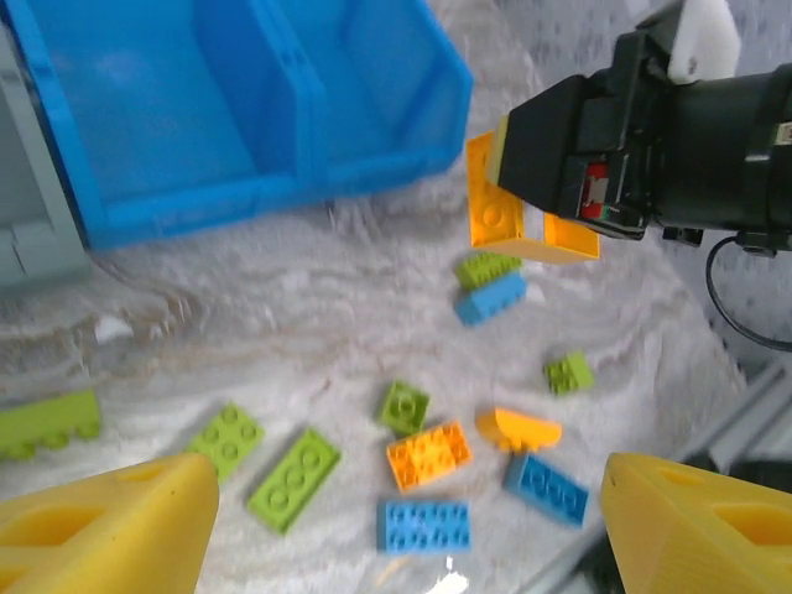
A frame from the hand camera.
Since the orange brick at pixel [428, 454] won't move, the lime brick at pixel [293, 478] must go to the right in the image to meet it.
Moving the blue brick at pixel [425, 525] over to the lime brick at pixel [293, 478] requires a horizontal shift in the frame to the left.
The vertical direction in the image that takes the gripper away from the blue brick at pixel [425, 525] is up.
